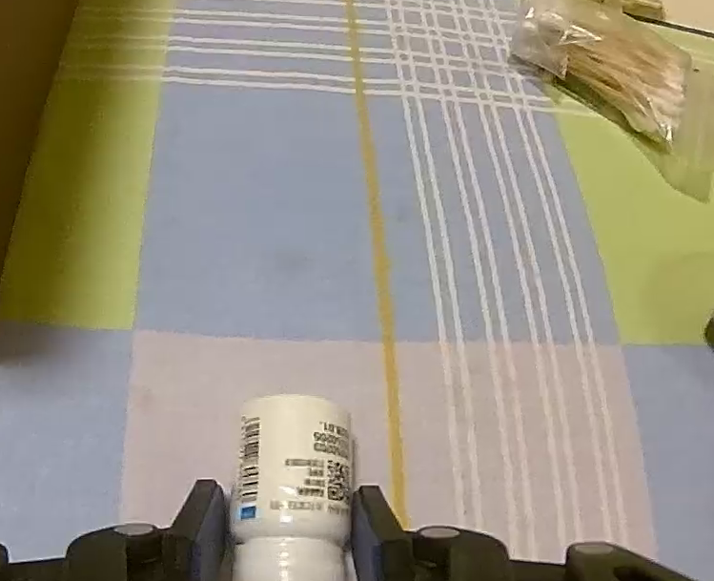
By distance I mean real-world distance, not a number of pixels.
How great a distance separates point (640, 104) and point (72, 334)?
218 millimetres

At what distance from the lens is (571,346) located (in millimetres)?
209

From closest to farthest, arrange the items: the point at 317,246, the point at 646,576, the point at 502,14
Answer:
1. the point at 646,576
2. the point at 317,246
3. the point at 502,14

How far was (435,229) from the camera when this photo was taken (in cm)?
22.2

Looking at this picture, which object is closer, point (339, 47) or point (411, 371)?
point (411, 371)

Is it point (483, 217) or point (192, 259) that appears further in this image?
point (483, 217)

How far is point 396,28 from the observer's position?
27.0cm

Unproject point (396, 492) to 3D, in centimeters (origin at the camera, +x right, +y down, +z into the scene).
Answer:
(1.1, 5.2, 17.7)

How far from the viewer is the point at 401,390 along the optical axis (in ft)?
0.631

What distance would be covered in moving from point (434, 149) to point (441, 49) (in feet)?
0.181

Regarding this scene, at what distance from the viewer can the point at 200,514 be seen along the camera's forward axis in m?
0.128

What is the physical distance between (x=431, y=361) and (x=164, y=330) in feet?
0.244

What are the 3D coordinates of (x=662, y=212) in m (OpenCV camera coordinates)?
(0.114, -0.030, 0.246)

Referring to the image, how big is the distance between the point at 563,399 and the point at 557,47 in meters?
0.138

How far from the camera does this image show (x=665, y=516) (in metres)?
0.186

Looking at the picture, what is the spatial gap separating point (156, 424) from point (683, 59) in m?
0.253

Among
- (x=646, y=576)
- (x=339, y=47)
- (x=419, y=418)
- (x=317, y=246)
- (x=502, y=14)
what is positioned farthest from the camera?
(x=502, y=14)

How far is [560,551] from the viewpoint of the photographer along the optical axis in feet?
0.577

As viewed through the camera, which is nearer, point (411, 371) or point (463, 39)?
point (411, 371)

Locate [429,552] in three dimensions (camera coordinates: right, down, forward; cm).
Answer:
(1.2, 4.1, 10.5)

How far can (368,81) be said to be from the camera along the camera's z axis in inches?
9.92

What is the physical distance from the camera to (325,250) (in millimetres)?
211

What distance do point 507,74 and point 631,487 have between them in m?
0.162
